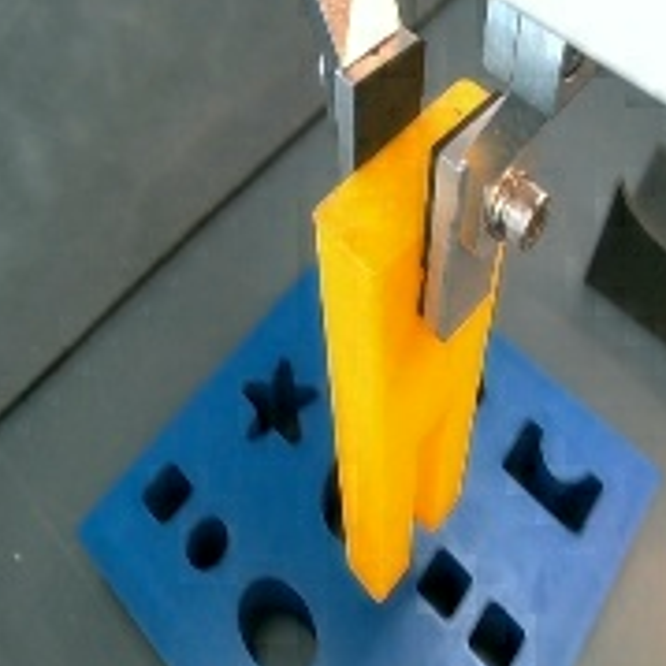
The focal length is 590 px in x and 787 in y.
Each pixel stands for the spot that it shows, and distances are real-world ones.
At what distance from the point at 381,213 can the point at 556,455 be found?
229 mm

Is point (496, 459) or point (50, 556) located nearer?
point (496, 459)

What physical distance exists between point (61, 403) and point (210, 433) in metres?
0.137

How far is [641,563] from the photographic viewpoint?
0.336 meters

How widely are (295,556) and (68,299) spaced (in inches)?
9.03

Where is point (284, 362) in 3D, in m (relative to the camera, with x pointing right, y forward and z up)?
(-0.029, 0.357, -0.014)

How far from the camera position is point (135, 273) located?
1.463 ft

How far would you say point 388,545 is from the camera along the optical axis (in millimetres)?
210

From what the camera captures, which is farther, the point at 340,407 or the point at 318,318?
the point at 318,318

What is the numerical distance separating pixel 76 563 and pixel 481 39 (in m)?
0.490

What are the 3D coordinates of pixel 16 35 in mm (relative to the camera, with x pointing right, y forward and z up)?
(-204, 401, 144)

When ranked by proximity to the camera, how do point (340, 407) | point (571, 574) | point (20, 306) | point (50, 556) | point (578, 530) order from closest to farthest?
point (340, 407) < point (571, 574) < point (578, 530) < point (50, 556) < point (20, 306)

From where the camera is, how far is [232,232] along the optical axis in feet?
1.552

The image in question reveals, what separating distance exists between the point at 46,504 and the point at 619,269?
0.404m

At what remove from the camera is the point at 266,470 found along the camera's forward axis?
324 millimetres

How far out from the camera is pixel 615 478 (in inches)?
12.16

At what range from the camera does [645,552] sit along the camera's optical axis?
1.111 feet

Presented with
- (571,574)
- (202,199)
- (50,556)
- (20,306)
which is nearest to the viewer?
(571,574)

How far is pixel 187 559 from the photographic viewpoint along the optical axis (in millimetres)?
303

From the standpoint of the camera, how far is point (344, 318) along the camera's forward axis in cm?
14.4

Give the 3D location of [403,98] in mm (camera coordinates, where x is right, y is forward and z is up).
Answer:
(17, 141, 42)

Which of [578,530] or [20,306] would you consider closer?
[578,530]
